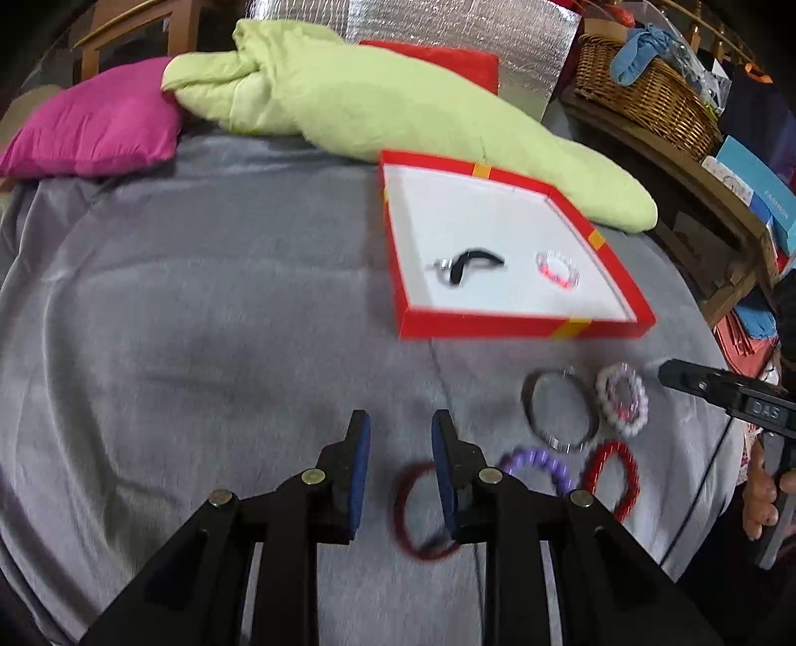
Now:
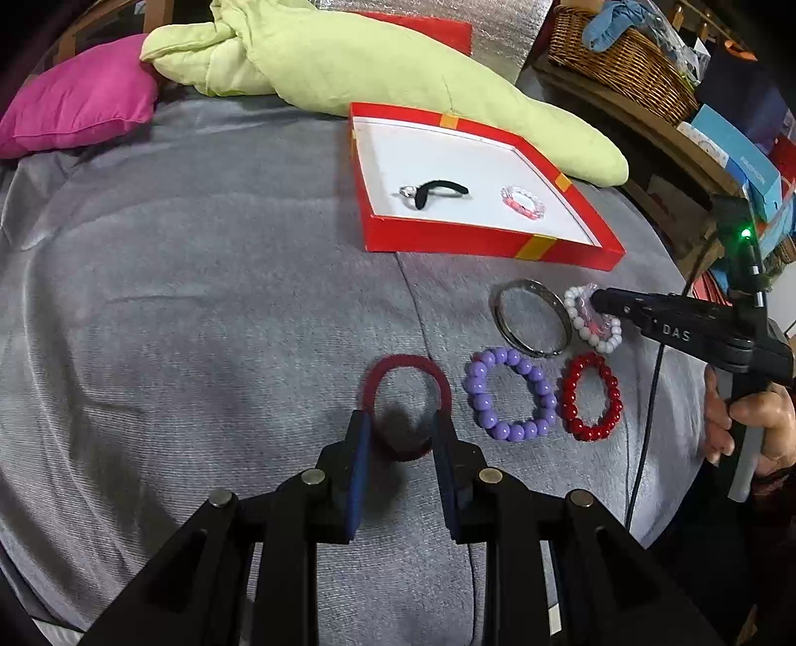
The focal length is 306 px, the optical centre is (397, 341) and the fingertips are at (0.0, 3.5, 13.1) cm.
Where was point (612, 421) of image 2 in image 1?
[628, 506]
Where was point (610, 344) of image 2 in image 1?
[636, 426]
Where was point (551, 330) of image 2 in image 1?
[579, 419]
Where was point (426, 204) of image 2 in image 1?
[462, 279]
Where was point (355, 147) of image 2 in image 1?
[387, 208]
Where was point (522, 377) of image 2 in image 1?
[548, 477]
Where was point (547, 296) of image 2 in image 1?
[579, 383]
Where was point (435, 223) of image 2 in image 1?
[473, 315]
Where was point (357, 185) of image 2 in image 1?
[389, 256]
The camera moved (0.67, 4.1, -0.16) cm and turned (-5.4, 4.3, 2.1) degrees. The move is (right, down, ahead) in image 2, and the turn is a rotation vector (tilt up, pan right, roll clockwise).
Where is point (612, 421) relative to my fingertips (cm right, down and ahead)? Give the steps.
Same point in image 1: (628, 506)
Lens distortion: too large to triangulate
Estimated depth ≈ 16.3 cm
Right of the camera ≈ 14.4 cm
Down from the camera ≈ 5.4 cm
Offset = (right, down, depth) - fingertips = (14.4, 5.4, 16.3) - (0.0, 3.5, 13.1) = (14.4, 1.9, 3.2) cm
If I closed now, would that point be between the fingertips? no
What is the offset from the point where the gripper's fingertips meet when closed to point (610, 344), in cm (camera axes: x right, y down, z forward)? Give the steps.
Same point in image 1: (636, 426)
Lens distortion: too large to triangulate
Estimated depth ≈ 19.9 cm
Right of the camera ≈ 16.9 cm
Down from the camera ≈ 0.3 cm
Offset = (right, down, depth) - fingertips = (16.9, 0.3, 19.9) - (0.0, 3.5, 13.1) = (16.9, -3.2, 6.8) cm
If I closed now, would that point be between the fingertips? no
